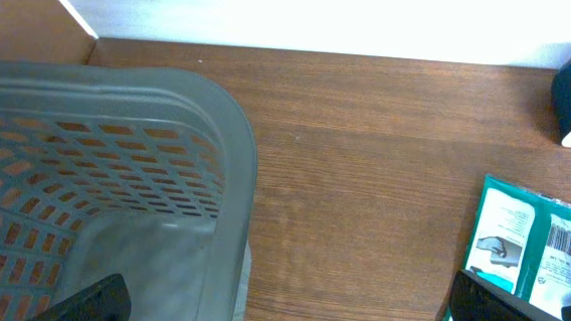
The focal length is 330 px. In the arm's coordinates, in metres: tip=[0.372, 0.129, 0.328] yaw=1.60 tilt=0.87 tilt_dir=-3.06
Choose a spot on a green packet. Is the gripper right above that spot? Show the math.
Green packet: pixel (533, 236)
Spot straight below the gripper: (307, 311)
Gap right in the image ≈ 0.288 m
Gap up in the image ≈ 0.087 m
Image right, in the arm's axes = (cos(yaw), sin(yaw)) = (cos(1.60), sin(1.60)) = (-0.029, 1.000)
Image up, in the arm's axes = (-sin(yaw), cos(yaw)) = (-1.000, -0.029)
Move = gap right × image right + gap up × image up = 0.288 × (-0.029, 1.000) + 0.087 × (-1.000, -0.029) = (-0.095, 0.285) m
New position = tip + move = (0.372, 0.129) + (-0.095, 0.285) = (0.277, 0.414) m
Length of the move = √((-0.095)² + 0.285²) = 0.300 m
Lined up (within 0.02 m)? 0.300 ≥ 0.02, so no
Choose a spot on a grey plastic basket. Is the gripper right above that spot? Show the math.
Grey plastic basket: pixel (83, 215)
Spot straight below the gripper: (307, 311)
Gap right in the image ≈ -0.300 m
Gap up in the image ≈ 0.116 m
Image right, in the arm's axes = (cos(yaw), sin(yaw)) = (cos(1.60), sin(1.60)) = (-0.029, 1.000)
Image up, in the arm's axes = (-sin(yaw), cos(yaw)) = (-1.000, -0.029)
Move = gap right × image right + gap up × image up = -0.300 × (-0.029, 1.000) + 0.116 × (-1.000, -0.029) = (-0.107, -0.303) m
New position = tip + move = (0.372, 0.129) + (-0.107, -0.303) = (0.265, -0.174) m
Length of the move = √((-0.107)² + (-0.303)²) = 0.321 m
Lined up (within 0.02 m)? 0.321 ≥ 0.02, so no
